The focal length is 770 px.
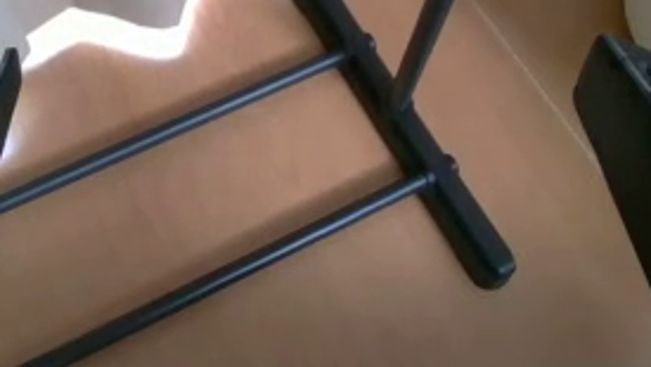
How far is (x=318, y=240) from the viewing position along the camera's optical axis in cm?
80.4

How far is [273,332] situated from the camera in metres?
0.771

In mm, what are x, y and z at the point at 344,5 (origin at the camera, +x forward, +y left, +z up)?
(898, -18, 207)

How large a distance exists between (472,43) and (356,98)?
0.164 m

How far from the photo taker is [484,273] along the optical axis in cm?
79.9

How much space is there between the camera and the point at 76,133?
83.4cm

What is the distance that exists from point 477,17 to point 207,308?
1.560 ft

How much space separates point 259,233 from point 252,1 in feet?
0.978

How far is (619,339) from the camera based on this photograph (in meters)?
0.806

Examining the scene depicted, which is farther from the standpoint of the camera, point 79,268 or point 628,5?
point 628,5

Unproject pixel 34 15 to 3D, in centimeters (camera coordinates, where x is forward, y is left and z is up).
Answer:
(80.3, 31.9, 18.2)

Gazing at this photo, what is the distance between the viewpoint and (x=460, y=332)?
79.2cm

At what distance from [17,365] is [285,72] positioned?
0.413 meters

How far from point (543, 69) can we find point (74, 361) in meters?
0.606

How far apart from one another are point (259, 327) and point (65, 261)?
0.207 meters

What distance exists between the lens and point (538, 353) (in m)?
0.792

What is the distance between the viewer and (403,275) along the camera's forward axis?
81.0 cm

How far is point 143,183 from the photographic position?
2.685 ft

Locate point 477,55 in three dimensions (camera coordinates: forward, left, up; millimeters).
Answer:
(928, -173, 152)
